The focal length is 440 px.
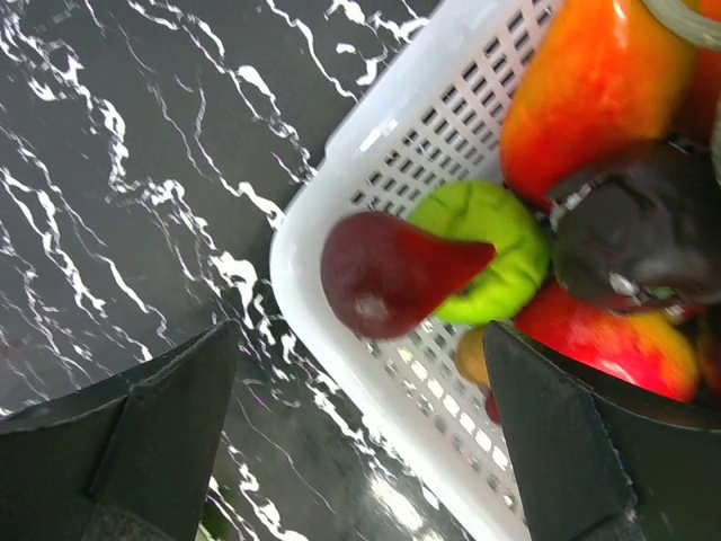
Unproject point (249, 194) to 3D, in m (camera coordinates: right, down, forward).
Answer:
(-0.078, -0.055, 0.298)

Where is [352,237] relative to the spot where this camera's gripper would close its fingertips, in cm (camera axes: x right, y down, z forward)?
(-0.3, -3.3, 0.8)

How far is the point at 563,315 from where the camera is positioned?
178 millimetres

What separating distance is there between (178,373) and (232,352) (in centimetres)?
4.3

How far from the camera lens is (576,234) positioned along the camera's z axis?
147mm

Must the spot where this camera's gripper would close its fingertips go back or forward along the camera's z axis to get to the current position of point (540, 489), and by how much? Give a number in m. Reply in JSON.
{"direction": "back", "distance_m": 0.047}

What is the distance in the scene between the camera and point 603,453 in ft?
0.25

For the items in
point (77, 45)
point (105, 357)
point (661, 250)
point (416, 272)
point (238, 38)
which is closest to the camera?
point (661, 250)

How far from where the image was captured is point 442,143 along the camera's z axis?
18.4cm

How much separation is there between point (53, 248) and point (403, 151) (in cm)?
35.1

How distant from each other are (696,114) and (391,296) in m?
0.13

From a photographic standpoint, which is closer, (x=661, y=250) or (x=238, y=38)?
(x=661, y=250)

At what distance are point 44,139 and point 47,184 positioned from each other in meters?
0.04

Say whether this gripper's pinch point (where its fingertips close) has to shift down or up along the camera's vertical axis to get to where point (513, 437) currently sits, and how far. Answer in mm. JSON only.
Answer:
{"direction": "down", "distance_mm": 25}

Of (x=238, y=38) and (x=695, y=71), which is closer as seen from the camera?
(x=695, y=71)

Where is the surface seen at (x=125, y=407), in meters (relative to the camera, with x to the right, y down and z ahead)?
(-0.044, 0.024, 0.080)

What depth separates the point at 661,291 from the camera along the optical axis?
14.0cm

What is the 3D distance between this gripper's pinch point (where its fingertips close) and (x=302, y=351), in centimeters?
17.0

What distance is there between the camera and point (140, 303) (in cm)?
35.5

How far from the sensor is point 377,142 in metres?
0.16

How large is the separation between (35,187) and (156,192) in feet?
0.43

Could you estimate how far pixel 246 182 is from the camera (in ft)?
0.98

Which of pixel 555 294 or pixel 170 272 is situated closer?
pixel 555 294

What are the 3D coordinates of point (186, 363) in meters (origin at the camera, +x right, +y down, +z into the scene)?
(-0.043, 0.021, 0.106)

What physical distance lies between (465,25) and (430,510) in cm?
29.2

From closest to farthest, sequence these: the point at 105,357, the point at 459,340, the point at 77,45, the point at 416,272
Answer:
the point at 416,272 → the point at 459,340 → the point at 77,45 → the point at 105,357

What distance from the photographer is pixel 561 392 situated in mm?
91
